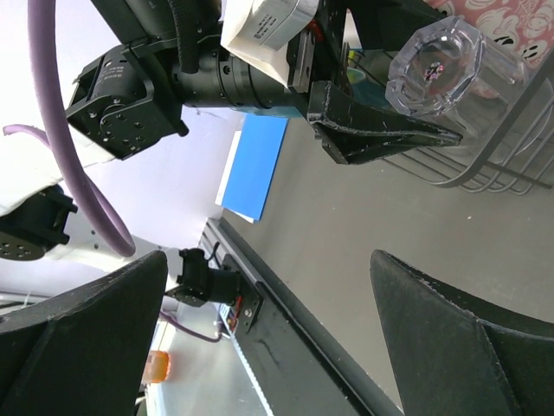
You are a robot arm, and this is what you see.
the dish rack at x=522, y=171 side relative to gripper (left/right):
Right
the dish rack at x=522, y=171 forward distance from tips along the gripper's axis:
12.1cm
